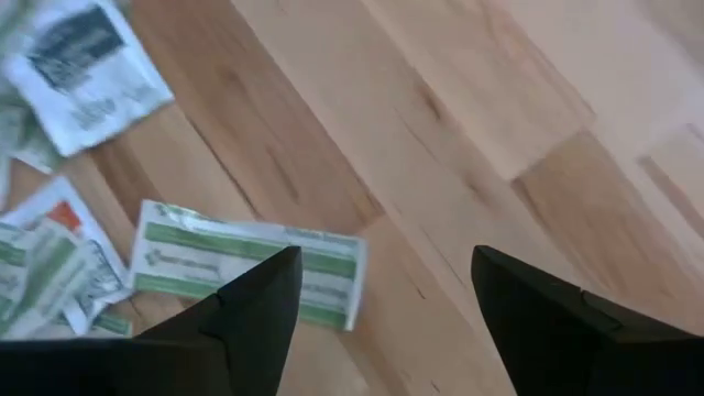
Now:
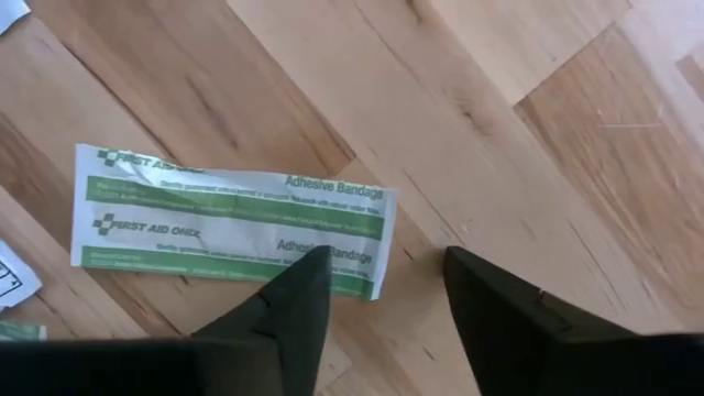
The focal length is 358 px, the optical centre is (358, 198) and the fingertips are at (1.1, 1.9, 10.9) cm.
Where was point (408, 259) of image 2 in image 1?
[420, 298]
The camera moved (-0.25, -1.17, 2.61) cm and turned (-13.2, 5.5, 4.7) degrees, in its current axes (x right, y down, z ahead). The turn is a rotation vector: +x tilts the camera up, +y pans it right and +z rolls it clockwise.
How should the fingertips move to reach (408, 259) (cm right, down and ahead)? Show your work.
Match in image 1: (420, 298)
Lens distortion: small
Without the rotation = (420, 298) rotated by (13.2, -5.5, -4.7) degrees = (388, 209)
Parallax in y = 209 − 259 = -50 px
Pixels from centre = 209 − 198 = 11 px
Depth = (focal length × move down − pixels from centre × move ahead) ÷ parallax = (358 × (-1.17) − 11 × 2.61) ÷ (-50) = (-418.86 − 28.71) ÷ (-50) = -447.57 ÷ (-50) = 9.0 cm
Right of the camera = (x − centre x) × depth ÷ focal length = (408 − 358) × 9.0 ÷ 358 = 1.3 cm
Down from the camera = (y − centre y) × depth ÷ focal length = (259 − 198) × 9.0 ÷ 358 = 1.5 cm
Offset = (right, down, depth) − fingertips = (1.3, 1.5, 9.0) − (1.1, 1.9, 10.9) = (0.2, -0.4, -1.9) cm
Would closing now pinch that exact spot? yes
